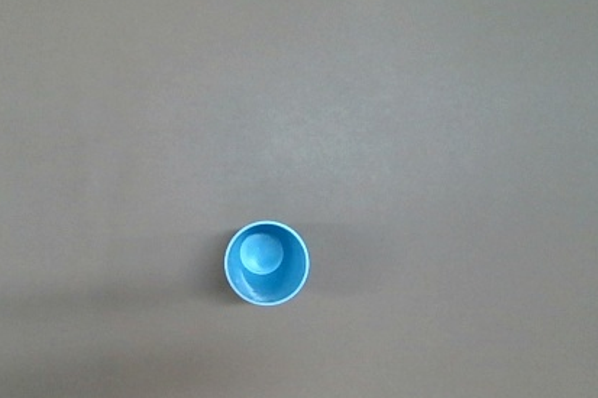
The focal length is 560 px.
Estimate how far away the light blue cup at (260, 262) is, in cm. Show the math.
Physical span ≈ 9.1 cm
Endpoints: (225, 262), (309, 262)
Span in pixels = 309 - 225 = 84 px
Depth = focal length * physical span / span in pixels = 560 * 9.1 / 84 = 60.7 cm
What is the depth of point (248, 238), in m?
0.614
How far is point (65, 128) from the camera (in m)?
0.602
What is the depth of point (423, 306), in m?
0.631
